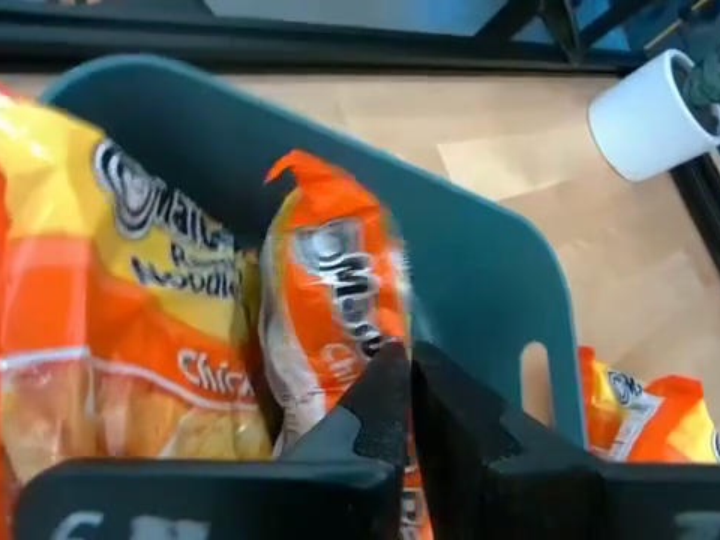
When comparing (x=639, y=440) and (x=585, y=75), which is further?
(x=585, y=75)

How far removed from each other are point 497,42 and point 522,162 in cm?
10.3

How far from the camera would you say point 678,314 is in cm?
43.6

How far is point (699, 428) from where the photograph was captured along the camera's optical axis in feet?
0.765

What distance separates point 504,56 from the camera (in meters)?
0.391

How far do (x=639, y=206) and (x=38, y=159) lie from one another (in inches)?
19.52

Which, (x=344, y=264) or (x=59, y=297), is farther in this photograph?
(x=344, y=264)

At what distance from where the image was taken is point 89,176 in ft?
0.333

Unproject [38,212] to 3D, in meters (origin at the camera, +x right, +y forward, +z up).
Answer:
(-0.062, 0.092, 0.011)

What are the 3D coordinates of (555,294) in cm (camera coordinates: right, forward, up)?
(8.7, 21.6, -1.1)

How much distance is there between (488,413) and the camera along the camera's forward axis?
7.1cm

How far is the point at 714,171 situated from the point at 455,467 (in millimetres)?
625

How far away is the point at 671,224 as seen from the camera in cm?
48.9

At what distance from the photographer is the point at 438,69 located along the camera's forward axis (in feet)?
1.161

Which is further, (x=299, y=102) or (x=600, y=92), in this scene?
(x=600, y=92)

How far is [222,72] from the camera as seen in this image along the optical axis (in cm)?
25.2

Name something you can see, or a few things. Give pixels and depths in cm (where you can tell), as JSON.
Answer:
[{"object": "teal bin", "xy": [485, 257], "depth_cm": 23.2}, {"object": "orange Maruchan noodle packet", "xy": [324, 278]}]

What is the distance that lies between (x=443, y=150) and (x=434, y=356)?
0.839ft
